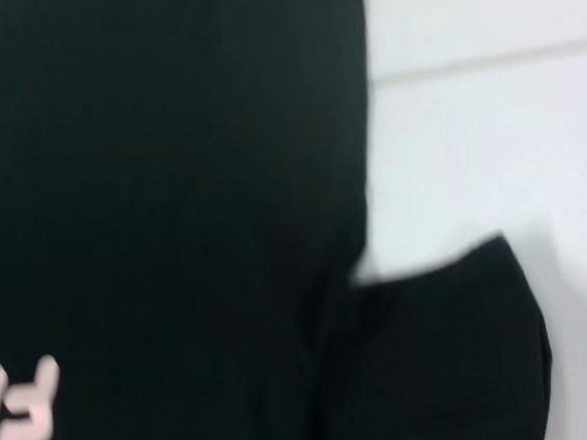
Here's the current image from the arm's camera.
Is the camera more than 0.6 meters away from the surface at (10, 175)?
No.

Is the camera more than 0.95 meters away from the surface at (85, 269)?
No.

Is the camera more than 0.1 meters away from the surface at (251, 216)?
Yes.

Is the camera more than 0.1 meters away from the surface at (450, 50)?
Yes.

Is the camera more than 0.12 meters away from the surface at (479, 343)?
Yes.

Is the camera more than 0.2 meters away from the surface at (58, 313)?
Yes.

